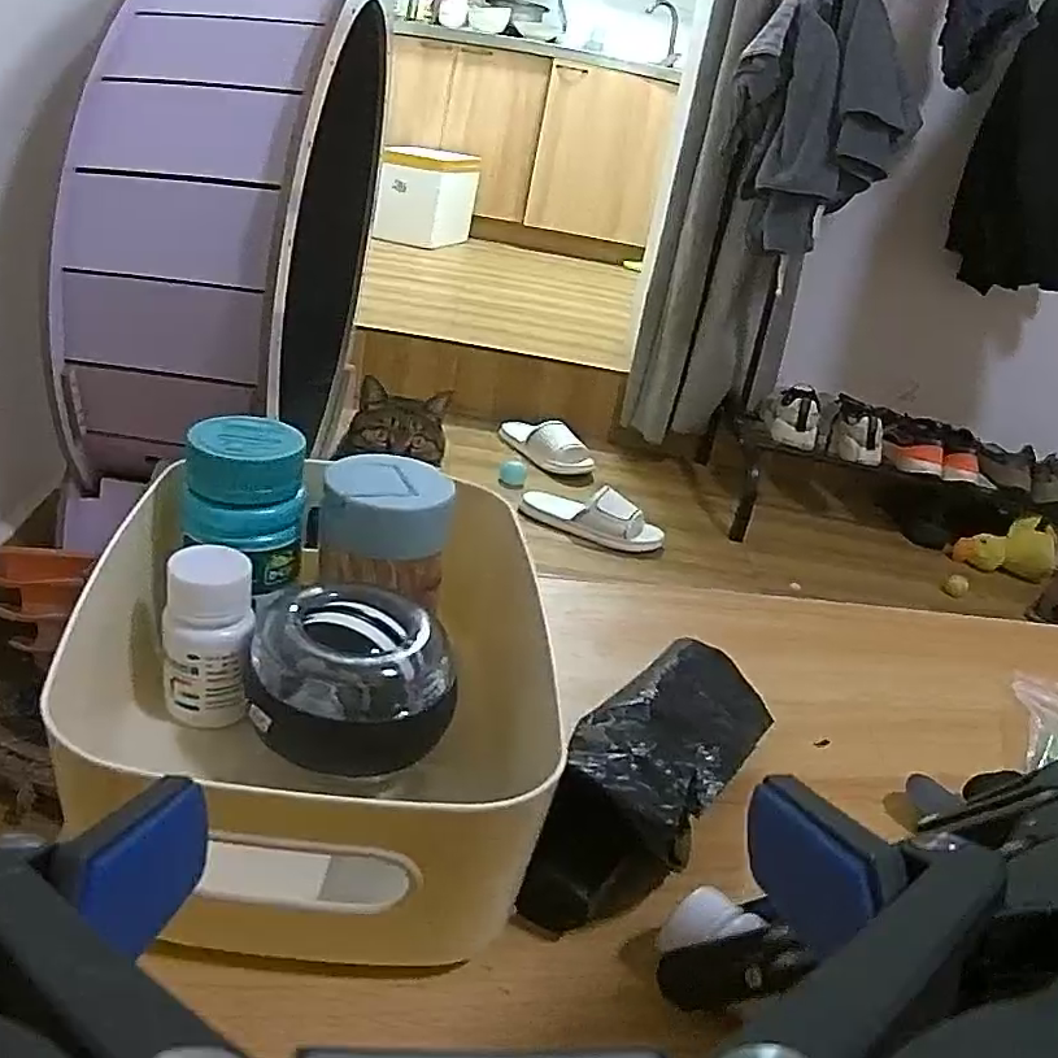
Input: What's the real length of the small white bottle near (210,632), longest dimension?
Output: The estimate for the length of the small white bottle near (210,632) is 65 millimetres.
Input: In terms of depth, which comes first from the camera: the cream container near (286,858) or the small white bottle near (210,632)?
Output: When the cream container near (286,858) and the small white bottle near (210,632) are compared by distance to the camera, the closer is the cream container.
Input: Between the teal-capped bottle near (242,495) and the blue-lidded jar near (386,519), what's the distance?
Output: The distance of the teal-capped bottle near (242,495) from the blue-lidded jar near (386,519) is about 52 millimetres.
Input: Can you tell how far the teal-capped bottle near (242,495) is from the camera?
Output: The teal-capped bottle near (242,495) is at a depth of 332 millimetres.
